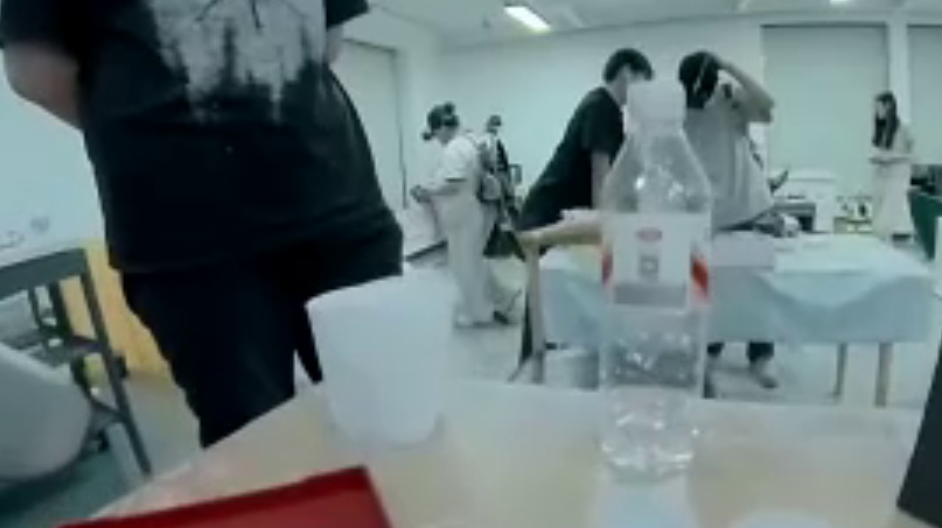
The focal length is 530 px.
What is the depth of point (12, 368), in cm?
9.3
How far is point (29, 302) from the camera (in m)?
1.811
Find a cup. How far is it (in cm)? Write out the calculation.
Position in the image: (383, 333)
Edge pixels: (320, 360), (446, 360)
Size in the image = 446 − 320 = 126 px
Physical size ≈ 9.2 cm
Distance from the camera = focal length × physical size ÷ size in the image = 530 × 9.2 ÷ 126 = 38.7 cm
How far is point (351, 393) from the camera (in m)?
0.376
